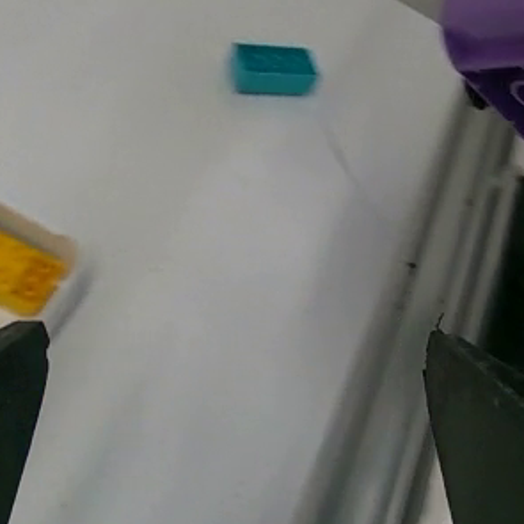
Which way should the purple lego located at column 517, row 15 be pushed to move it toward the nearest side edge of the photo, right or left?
Right
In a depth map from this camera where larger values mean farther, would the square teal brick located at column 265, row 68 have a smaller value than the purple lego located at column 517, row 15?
No
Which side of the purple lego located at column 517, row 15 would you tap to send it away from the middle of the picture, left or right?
Left
